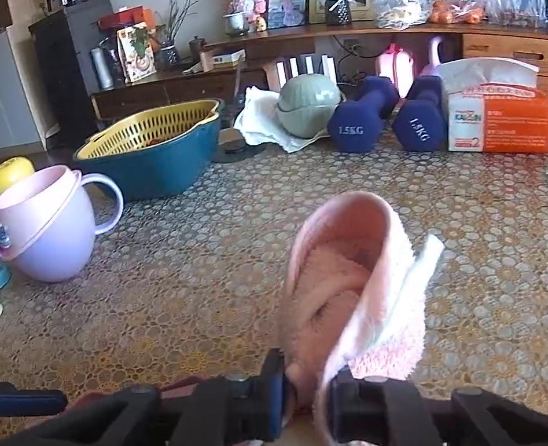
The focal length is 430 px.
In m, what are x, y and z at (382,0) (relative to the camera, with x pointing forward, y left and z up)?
(1.477, -0.398, 0.869)

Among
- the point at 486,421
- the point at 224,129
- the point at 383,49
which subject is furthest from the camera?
the point at 383,49

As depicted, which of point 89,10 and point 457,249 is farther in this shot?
point 89,10

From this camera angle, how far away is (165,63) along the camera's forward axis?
2296 millimetres

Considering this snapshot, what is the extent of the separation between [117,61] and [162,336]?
2343 millimetres

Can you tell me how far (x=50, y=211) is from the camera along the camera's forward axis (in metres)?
0.350

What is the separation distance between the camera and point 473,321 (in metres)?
0.261

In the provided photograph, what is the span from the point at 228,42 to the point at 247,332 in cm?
188.1

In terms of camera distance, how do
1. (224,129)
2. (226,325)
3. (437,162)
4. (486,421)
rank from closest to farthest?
1. (486,421)
2. (226,325)
3. (437,162)
4. (224,129)

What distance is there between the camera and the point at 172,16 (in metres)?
2.245

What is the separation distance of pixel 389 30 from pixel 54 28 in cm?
196.7

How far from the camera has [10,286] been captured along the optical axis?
1.364 ft

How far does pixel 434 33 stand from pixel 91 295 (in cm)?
159.3

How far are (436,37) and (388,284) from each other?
1.675 meters

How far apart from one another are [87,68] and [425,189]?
2453 mm

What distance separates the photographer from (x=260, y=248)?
38.2 centimetres

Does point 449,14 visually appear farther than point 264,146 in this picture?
Yes

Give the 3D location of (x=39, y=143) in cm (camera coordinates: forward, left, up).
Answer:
(283.0, 174.8, 61.5)

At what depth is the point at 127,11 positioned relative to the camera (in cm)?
222.1

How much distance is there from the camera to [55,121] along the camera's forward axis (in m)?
2.840

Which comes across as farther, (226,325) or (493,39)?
(493,39)

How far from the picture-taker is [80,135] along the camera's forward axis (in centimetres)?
259.3

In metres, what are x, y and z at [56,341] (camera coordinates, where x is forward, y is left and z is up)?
(0.324, 0.187, -0.096)
